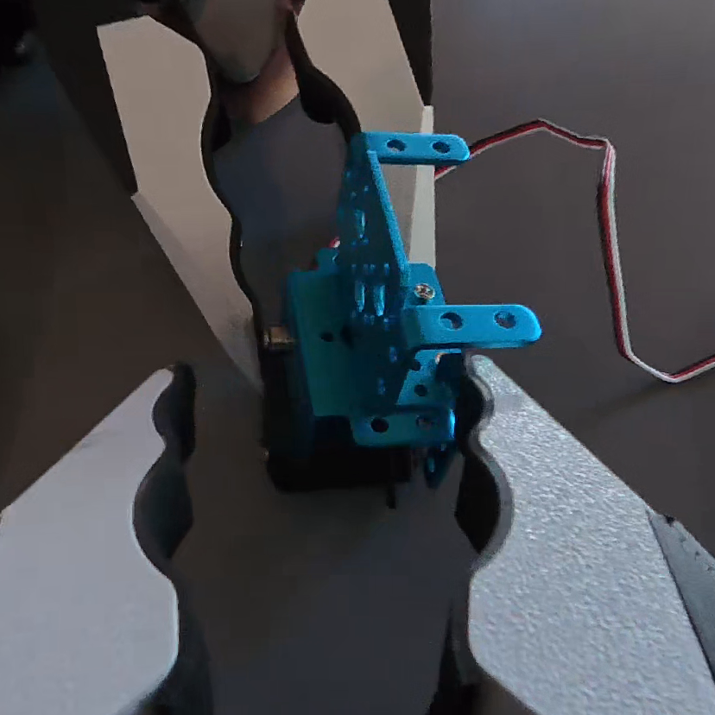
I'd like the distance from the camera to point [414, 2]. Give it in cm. It's roughly 18.9 centimetres from the lens.
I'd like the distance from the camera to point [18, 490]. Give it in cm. It's roughly 18.6 centimetres from the lens.
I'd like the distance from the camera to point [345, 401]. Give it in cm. It's roughly 15.0 centimetres from the lens.
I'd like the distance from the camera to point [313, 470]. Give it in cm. It's roughly 17.2 centimetres from the lens.
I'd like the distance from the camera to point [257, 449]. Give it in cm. It's roughly 19.2 centimetres from the lens.
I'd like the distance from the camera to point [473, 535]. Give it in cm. It's roughly 10.8 centimetres from the lens.
